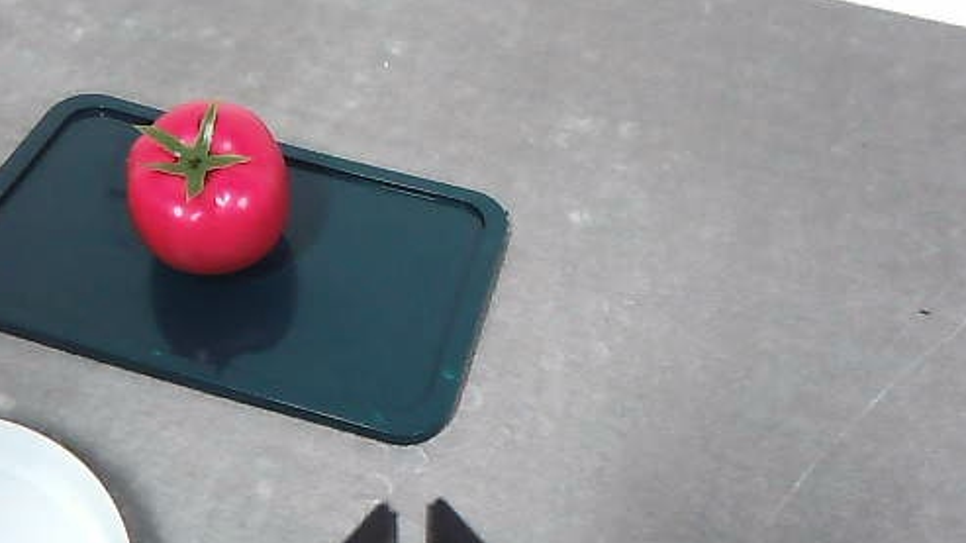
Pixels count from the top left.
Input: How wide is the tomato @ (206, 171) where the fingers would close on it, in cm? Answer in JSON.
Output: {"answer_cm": 7}
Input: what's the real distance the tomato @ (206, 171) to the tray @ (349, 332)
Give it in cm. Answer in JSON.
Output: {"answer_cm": 10}
